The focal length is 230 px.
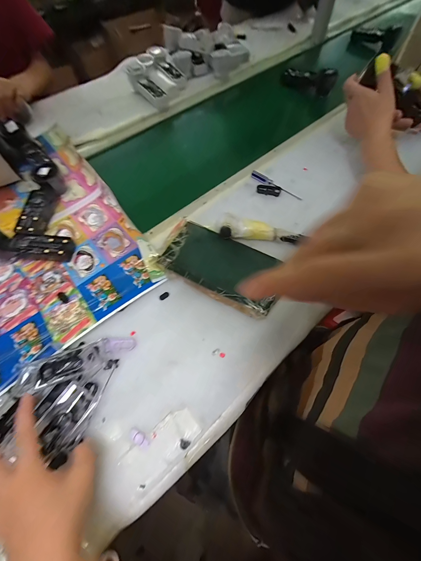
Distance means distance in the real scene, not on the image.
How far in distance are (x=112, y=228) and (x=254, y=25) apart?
128.5cm

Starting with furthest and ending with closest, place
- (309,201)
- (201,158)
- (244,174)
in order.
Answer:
(201,158), (244,174), (309,201)

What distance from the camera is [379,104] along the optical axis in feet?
1.498

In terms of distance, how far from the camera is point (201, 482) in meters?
0.425

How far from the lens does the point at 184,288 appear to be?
0.391 metres

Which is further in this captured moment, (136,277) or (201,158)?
(201,158)

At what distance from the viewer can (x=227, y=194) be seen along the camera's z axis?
50.5cm

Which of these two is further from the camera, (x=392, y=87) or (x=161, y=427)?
(x=392, y=87)

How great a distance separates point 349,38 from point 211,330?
1.158 meters

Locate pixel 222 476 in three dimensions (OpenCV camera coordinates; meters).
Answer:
(0.022, 0.359, 0.415)

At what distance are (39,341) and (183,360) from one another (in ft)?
0.748

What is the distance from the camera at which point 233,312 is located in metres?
0.369

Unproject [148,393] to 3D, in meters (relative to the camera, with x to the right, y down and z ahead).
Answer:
(-0.087, 0.159, 0.317)

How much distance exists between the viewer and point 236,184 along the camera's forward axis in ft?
1.691

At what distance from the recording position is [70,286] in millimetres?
402

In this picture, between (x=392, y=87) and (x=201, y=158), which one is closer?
(x=392, y=87)

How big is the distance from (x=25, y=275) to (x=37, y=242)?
6.8cm

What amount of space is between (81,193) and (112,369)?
416mm

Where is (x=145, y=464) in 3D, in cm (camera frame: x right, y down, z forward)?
(-8.0, 22.8, 28.1)

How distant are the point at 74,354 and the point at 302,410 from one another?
31.7 cm

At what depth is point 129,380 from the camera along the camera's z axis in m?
0.326

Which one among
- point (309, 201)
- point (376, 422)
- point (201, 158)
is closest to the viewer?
point (376, 422)

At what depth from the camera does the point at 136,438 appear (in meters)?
0.293
